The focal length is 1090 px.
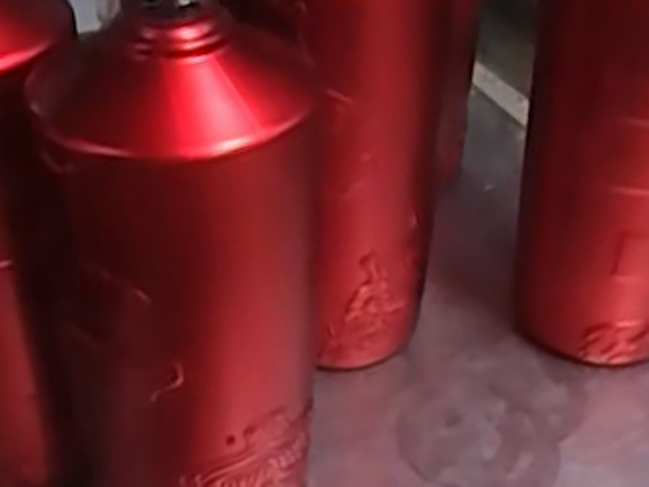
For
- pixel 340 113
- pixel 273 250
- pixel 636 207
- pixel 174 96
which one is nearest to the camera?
pixel 174 96

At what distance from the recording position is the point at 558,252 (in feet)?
1.461

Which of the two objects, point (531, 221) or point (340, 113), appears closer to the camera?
point (340, 113)

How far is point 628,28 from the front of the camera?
1.250ft

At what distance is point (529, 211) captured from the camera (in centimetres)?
46.0

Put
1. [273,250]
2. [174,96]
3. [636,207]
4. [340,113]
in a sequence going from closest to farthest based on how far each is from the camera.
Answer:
[174,96], [273,250], [340,113], [636,207]

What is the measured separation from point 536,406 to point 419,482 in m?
0.068

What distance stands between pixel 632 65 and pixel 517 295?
0.133 meters

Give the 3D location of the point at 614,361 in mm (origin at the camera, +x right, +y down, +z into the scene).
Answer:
(123, 50, 469)

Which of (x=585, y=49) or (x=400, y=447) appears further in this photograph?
(x=400, y=447)

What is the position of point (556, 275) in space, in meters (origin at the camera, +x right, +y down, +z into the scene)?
(0.095, 0.013, 0.452)

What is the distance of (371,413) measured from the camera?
441 millimetres

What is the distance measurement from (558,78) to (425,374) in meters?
0.137

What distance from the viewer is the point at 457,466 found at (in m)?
0.420

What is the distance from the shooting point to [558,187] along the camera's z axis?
1.402 ft

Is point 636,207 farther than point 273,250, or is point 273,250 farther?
point 636,207

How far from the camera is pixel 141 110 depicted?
26.5 centimetres

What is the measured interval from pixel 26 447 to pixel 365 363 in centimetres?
14.6

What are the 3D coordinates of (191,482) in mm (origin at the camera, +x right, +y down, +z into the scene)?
(-40, 73, 330)

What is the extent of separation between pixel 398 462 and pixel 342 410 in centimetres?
3.4

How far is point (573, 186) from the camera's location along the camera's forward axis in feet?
1.382

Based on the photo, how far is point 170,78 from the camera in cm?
26.5

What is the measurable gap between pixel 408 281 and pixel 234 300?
15.8cm
